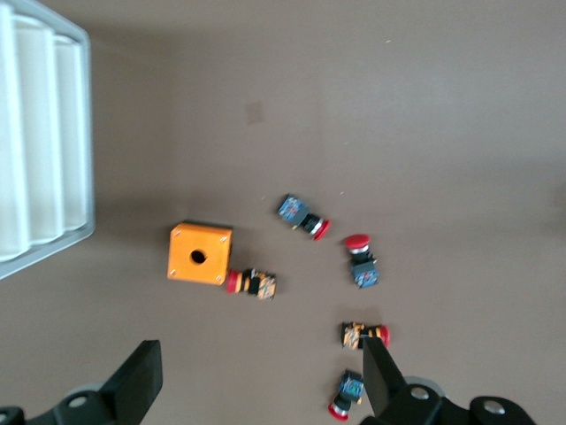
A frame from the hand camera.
> Judging by the image, how wide do you think the orange box seen at (199, 248) is?
Options: 1.9 cm | 0.9 cm | 3.9 cm | 7.9 cm
7.9 cm
> Guess how far the orange box seen at (199, 248) is from the lens.
Options: 88.4 cm | 24.8 cm | 46.8 cm
46.8 cm
